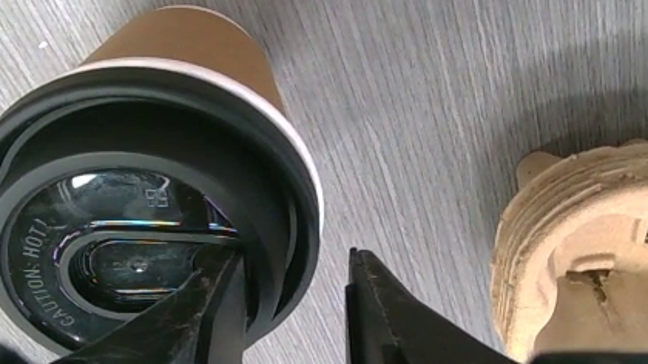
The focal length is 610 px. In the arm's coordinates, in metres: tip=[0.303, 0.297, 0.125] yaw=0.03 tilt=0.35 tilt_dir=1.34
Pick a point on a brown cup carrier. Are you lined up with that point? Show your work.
Brown cup carrier: at (636, 246)
Where the gripper would land: (296, 255)
Offset right in the picture: about 0.159 m
Offset up in the picture: about -0.069 m
Picture right, in the arm's axes = (cos(yaw), sin(yaw)) = (cos(0.03), sin(0.03)) = (1.000, 0.030)
Picture up, in the arm's axes = (-sin(yaw), cos(yaw)) = (-0.030, 1.000)
Move = offset right * picture right + offset up * picture up = 0.159 * (1.000, 0.030) + (-0.069) * (-0.030, 1.000) = (0.161, -0.064) m
Goal = tip + move = (0.303, 0.297) + (0.161, -0.064) = (0.464, 0.233) m
Distance to move = sqrt(0.161^2 + (-0.064)^2) = 0.173 m
Lined up (within 0.02 m)? 0.173 >= 0.02, so no
